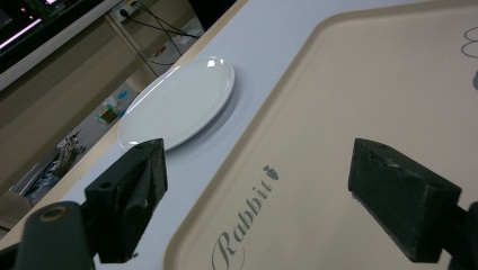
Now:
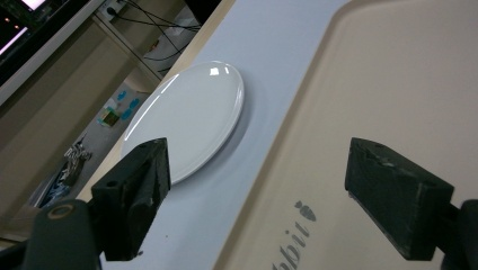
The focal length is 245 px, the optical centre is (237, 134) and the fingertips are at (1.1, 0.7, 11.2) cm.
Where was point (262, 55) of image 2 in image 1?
[254, 54]
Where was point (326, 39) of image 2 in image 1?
[308, 45]
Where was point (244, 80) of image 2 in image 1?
[235, 73]
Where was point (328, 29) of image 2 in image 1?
[310, 37]
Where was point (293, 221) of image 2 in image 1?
[260, 179]
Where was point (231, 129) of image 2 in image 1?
[218, 111]
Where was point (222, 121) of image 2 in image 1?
[211, 104]
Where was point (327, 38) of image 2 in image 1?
[309, 44]
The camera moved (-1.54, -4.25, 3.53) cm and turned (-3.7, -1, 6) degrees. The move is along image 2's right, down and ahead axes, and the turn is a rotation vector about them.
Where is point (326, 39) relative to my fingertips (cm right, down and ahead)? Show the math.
In image 1: (308, 45)
Lens distortion: small
Corrected for the turn = (308, 45) rotated by (3.7, 1, -6) degrees = (304, 19)
Disparity in x = 304 − 326 = -22 px
Pixels from centre = 304 − 237 = 67 px
Depth = (focal length × move right − pixels from centre × move ahead) / disparity = (245 × (-1.54) − 67 × 3.53) / (-22) = (-377.3 − 236.51) / (-22) = -613.81 / (-22) = 27.9 cm
Right of the camera = (x − centre x) × depth / focal length = (326 − 237) × 27.9 / 245 = 10.1 cm
Down from the camera = (y − centre y) × depth / focal length = (39 − 134) × 27.9 / 245 = -10.8 cm
Offset = (right, down, depth) − fingertips = (10.1, -10.8, 27.9) − (1.1, 0.7, 11.2) = (9.0, -11.5, 16.7) cm
Would the fingertips close on that exact spot? no
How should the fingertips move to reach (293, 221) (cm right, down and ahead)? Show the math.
In image 1: (260, 179)
Lens distortion: small
Corrected for the turn = (260, 179) rotated by (3.7, 1, -6) degrees = (268, 160)
Disparity in y = 160 − 221 = -61 px
Pixels from centre = 160 − 134 = 26 px
Depth = (focal length × move down − pixels from centre × move ahead) / disparity = (245 × (-4.25) − 26 × 3.53) / (-61) = (-1041.25 − 91.78) / (-61) = -1133.03 / (-61) = 18.6 cm
Right of the camera = (x − centre x) × depth / focal length = (293 − 237) × 18.6 / 245 = 4.3 cm
Down from the camera = (y − centre y) × depth / focal length = (221 − 134) × 18.6 / 245 = 6.6 cm
Offset = (right, down, depth) − fingertips = (4.3, 6.6, 18.6) − (1.1, 0.7, 11.2) = (3.2, 5.9, 7.4) cm
Would the fingertips close on that exact spot? no
